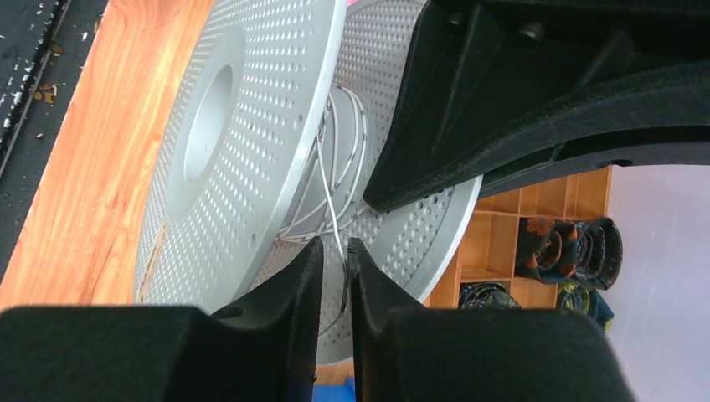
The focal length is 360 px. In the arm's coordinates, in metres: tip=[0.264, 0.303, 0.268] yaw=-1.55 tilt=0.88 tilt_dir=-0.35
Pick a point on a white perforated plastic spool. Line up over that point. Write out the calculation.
White perforated plastic spool: pixel (410, 236)
Where the gripper would land: (332, 243)
Offset right in the image ≈ 0.018 m
Offset up in the image ≈ 0.007 m
Image right, in the arm's axes = (cos(yaw), sin(yaw)) = (cos(-1.55), sin(-1.55)) = (0.021, -1.000)
Image up, in the arm's axes = (-sin(yaw), cos(yaw)) = (1.000, 0.021)
Move = offset right · image right + offset up · image up = 0.018 · (0.021, -1.000) + 0.007 · (1.000, 0.021) = (0.007, -0.018) m
New position = tip + move = (0.264, 0.303) + (0.007, -0.018) = (0.271, 0.285) m
Length of the move = √(0.007² + (-0.018)²) = 0.019 m
Lined up already (within 0.02 m)? 0.019 < 0.02, so yes
